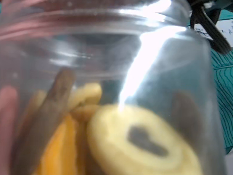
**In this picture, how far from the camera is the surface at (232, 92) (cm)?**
66.6 centimeters

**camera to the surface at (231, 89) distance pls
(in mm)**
665 millimeters

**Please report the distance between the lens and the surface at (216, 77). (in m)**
0.663 meters

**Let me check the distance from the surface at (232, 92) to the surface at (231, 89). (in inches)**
0.3 inches

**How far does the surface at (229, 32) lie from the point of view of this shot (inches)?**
24.5 inches

